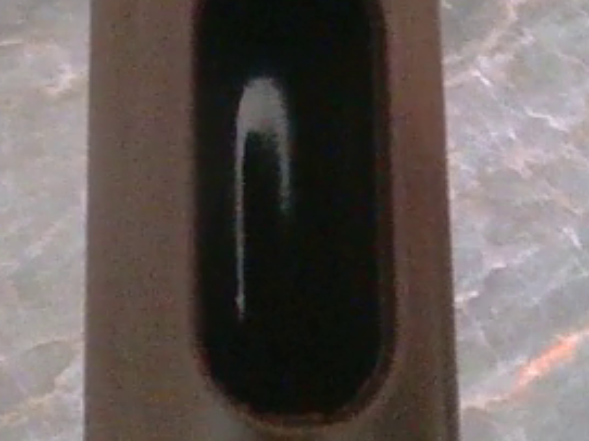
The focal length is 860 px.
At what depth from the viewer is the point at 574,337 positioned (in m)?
0.26

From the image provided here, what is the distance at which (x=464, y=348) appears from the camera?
10.31 inches

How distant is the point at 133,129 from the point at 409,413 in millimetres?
26

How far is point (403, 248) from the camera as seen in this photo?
0.06m

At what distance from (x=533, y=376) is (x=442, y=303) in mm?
216

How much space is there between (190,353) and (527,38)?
22.7 cm

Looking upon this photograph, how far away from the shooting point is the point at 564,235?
259 millimetres

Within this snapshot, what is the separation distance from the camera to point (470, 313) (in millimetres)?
261

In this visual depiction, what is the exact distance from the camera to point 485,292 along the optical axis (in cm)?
26.1

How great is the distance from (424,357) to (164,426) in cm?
1.7

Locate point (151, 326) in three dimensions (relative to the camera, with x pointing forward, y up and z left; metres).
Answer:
(0.055, -0.007, 0.009)

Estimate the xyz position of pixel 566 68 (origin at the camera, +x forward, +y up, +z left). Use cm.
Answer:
(25.7, 4.6, -8.1)

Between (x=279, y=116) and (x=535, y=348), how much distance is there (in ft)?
0.71

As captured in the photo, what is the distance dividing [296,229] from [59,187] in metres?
0.23

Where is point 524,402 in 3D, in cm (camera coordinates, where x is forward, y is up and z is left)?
(26.1, -5.5, -6.9)

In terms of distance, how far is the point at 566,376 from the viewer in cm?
25.9

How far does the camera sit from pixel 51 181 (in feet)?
0.89

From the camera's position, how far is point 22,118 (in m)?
0.27
